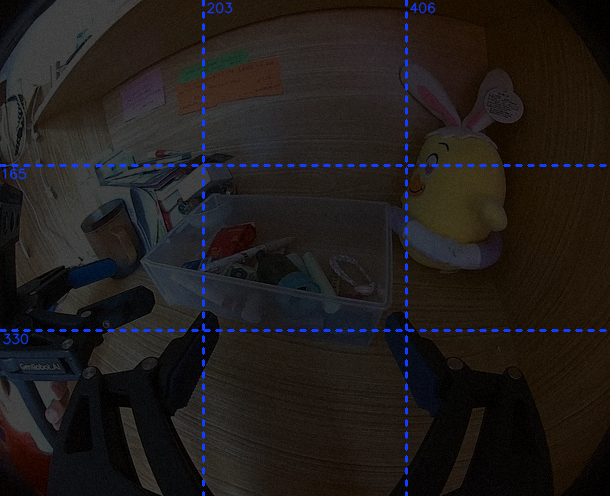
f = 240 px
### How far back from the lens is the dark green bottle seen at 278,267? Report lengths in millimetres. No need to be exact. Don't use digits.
two hundred thirty-four millimetres

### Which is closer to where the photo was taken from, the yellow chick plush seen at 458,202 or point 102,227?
the yellow chick plush seen at 458,202

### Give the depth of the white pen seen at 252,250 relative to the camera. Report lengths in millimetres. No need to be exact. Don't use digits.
two hundred ninety-two millimetres

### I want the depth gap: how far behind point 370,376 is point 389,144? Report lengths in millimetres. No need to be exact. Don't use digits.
one hundred twenty-six millimetres

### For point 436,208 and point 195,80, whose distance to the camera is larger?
point 195,80

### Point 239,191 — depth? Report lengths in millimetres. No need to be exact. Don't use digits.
four hundred twenty-seven millimetres

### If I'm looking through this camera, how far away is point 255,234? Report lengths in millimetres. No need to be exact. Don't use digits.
three hundred forty-one millimetres

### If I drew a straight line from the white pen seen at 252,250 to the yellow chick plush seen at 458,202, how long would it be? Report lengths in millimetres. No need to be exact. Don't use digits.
two hundred forty-three millimetres

